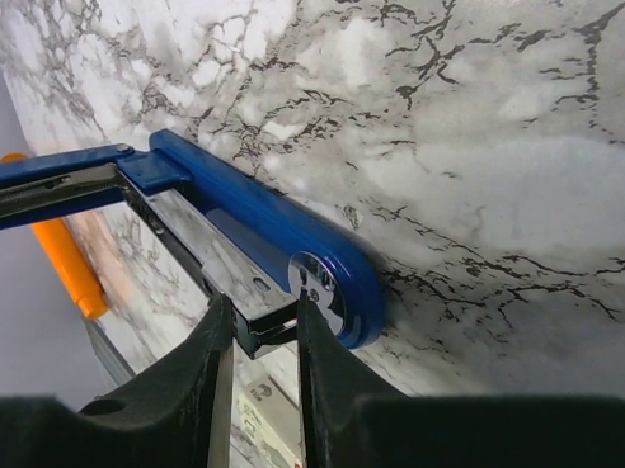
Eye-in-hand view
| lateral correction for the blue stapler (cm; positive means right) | -0.6 |
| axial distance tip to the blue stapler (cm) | 3.0 |
